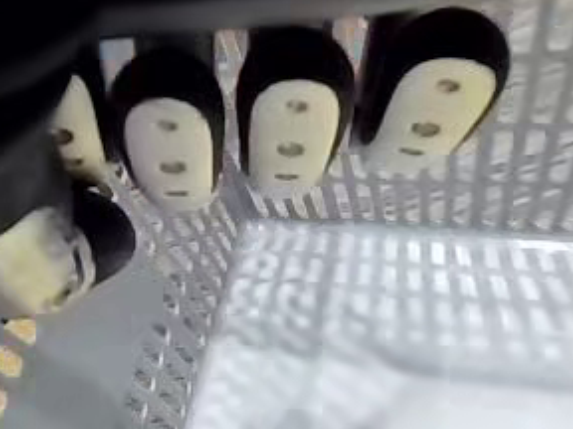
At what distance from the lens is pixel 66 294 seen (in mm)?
97

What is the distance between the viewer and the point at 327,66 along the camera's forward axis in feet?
0.279

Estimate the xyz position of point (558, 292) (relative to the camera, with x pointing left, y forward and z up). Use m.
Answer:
(-0.139, 0.344, -0.041)

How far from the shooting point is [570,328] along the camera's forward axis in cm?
33.3

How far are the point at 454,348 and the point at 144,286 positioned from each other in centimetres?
16.8

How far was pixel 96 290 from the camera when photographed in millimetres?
252

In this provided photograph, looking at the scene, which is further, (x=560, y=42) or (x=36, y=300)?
(x=560, y=42)

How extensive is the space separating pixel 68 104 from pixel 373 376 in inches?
11.30

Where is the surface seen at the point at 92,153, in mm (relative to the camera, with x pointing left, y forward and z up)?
(31, 92, 10)

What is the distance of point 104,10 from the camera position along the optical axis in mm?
64

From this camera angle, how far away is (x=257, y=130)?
94 mm

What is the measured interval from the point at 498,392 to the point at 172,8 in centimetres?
30.4

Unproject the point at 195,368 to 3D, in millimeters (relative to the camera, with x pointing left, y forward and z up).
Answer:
(53, 347, -90)

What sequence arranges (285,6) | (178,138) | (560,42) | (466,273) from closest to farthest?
(285,6) → (178,138) → (560,42) → (466,273)

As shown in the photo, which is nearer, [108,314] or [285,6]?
[285,6]

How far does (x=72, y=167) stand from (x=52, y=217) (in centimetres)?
1.2

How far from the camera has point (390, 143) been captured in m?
0.102

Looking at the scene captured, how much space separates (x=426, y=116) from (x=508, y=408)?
0.263 metres

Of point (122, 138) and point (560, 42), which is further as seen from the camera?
point (560, 42)

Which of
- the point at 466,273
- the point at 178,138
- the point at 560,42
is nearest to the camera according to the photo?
the point at 178,138

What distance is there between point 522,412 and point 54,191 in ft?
0.964

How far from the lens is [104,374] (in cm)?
26.0

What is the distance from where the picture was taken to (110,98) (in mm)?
87
